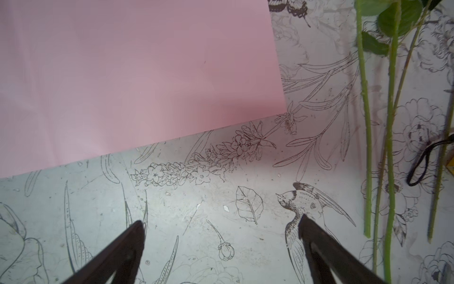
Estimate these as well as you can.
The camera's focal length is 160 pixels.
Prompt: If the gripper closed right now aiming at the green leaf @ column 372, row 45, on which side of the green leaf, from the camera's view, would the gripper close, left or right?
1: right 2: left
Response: 2

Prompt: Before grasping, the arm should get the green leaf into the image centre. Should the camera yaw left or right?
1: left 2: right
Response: 2

